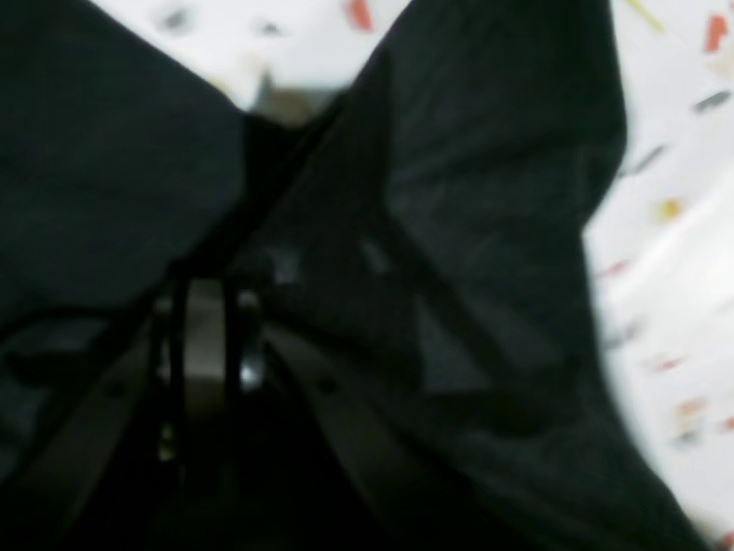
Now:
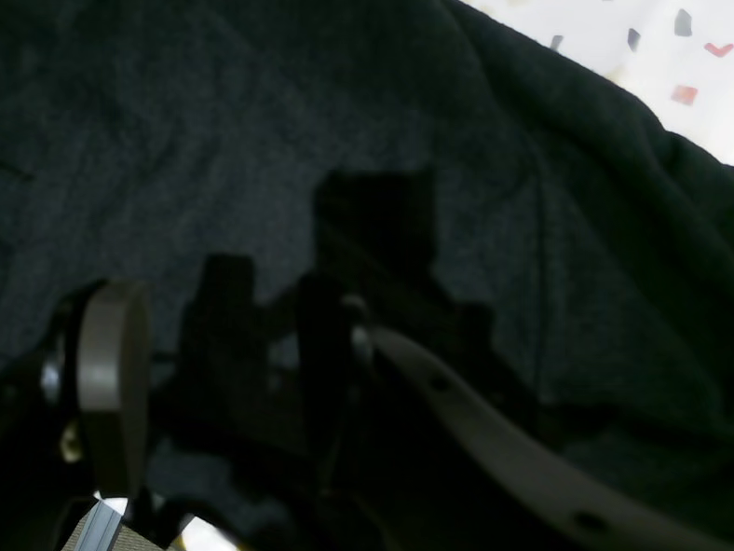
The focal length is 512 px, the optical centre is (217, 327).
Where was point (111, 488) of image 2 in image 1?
on the gripper
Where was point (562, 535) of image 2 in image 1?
on the gripper
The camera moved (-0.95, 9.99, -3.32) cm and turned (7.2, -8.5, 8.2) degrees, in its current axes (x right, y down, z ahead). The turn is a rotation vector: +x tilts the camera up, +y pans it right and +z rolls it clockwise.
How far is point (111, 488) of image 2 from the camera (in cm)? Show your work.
In image 1: it moves with the camera, so can't triangulate
Depth ≈ 9.4 cm
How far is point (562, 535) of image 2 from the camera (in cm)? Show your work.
In image 1: it moves with the camera, so can't triangulate
Depth ≈ 5.0 cm
